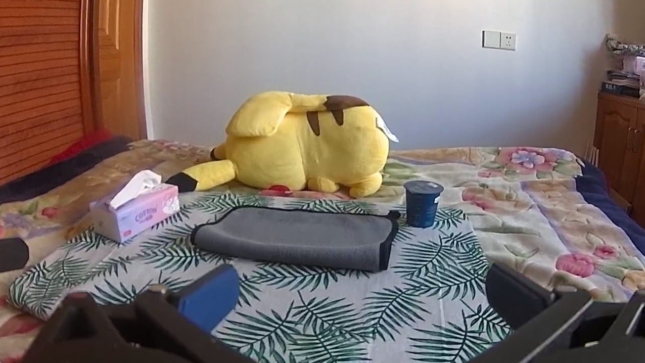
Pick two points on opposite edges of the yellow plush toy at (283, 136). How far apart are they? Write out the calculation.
True span: about 21.0 cm
Edge pixels: (282, 184), (285, 92)
Apparent span = sqrt((285 - 282)^2 + (184 - 92)^2) = 92 px
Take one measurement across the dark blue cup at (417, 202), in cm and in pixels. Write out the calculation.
True span: about 5.3 cm
Edge pixels: (406, 200), (437, 208)
Apparent span = sqrt((437 - 406)^2 + (208 - 200)^2) = 32 px
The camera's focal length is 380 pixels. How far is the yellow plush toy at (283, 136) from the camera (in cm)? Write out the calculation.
Distance from the camera = focal length * true span / apparent span = 380 * 21.0 / 92 = 86.7 cm
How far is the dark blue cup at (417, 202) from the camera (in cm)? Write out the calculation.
Distance from the camera = focal length * true span / apparent span = 380 * 5.3 / 32 = 62.9 cm
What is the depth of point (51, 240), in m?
0.492
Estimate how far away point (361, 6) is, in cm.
164.8
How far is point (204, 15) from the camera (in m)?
1.710
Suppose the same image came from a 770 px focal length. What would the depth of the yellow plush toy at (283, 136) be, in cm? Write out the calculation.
Distance from the camera = focal length * true span / apparent span = 770 * 21.0 / 92 = 175.8 cm
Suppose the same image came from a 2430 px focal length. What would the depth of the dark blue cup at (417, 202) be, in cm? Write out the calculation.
Distance from the camera = focal length * true span / apparent span = 2430 * 5.3 / 32 = 402.5 cm
